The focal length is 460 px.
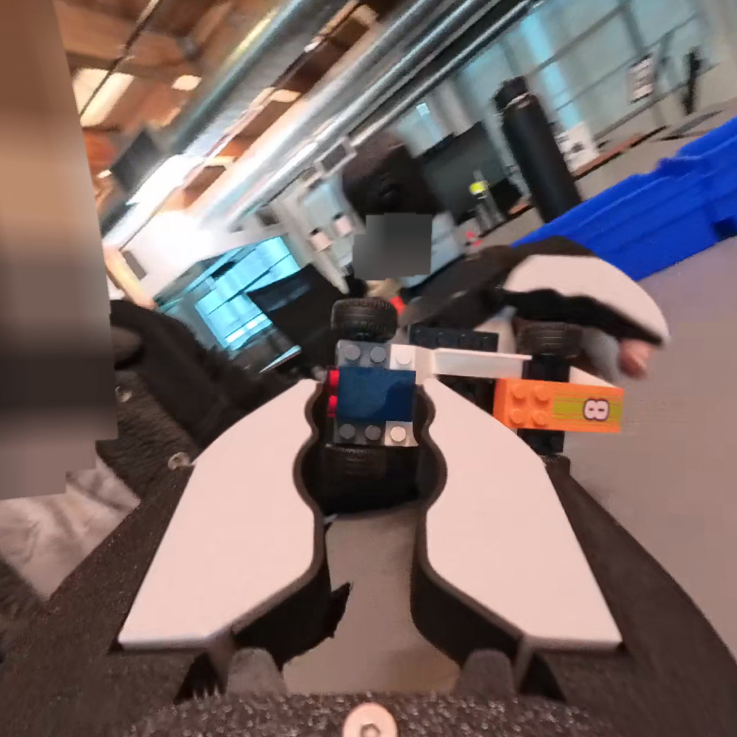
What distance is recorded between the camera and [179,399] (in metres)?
0.398

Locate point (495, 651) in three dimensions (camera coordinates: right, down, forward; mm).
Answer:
(17, 38, 57)

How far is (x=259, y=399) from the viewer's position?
469mm

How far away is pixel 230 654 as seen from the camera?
5.9cm

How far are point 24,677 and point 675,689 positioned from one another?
0.083m

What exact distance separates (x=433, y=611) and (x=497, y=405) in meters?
0.094

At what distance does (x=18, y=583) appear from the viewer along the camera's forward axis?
24.9 centimetres

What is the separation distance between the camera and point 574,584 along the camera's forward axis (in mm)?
67

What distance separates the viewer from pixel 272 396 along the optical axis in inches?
18.86

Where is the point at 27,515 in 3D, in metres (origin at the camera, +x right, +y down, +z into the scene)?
(-0.218, 0.095, 0.283)

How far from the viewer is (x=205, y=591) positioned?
6.6 centimetres

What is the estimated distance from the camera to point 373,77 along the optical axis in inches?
205.76

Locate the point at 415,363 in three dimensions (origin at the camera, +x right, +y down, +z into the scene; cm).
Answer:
(1.5, -0.1, 14.5)

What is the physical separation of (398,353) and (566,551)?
0.082m

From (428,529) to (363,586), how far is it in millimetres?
284

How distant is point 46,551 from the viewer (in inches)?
10.94
